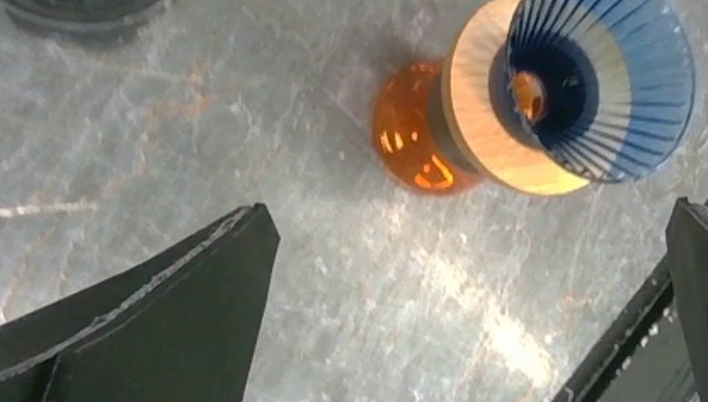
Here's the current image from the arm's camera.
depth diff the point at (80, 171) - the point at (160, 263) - 31 cm
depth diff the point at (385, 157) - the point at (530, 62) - 11 cm
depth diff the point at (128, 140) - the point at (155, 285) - 32 cm
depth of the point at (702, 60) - 54 cm
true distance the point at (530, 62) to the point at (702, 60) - 27 cm
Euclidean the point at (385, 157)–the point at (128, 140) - 15 cm
